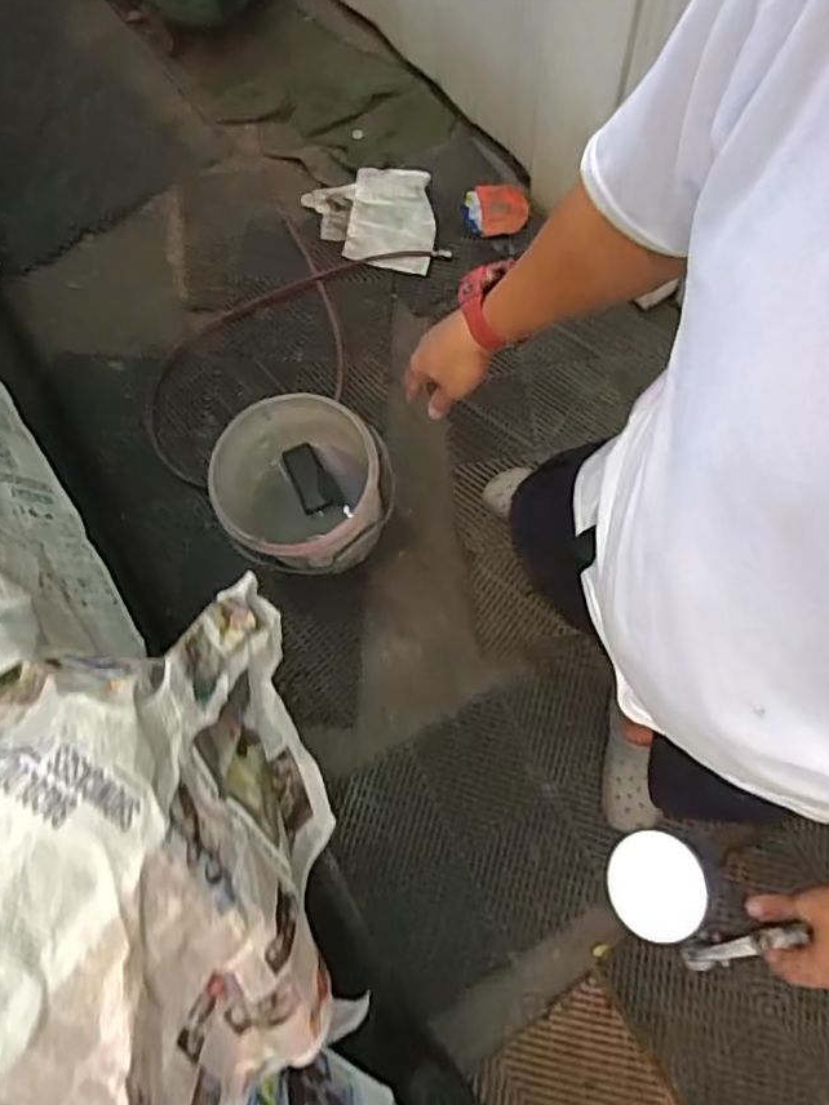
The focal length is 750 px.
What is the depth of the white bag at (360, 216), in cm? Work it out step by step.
Edge pixels: (303, 206), (432, 206)
Real size ≈ 32.4 cm
Size in the image = 432 - 303 = 129 px
Distance = focal length × real size / size in the image = 750 × 32.4 / 129 = 188.4 cm
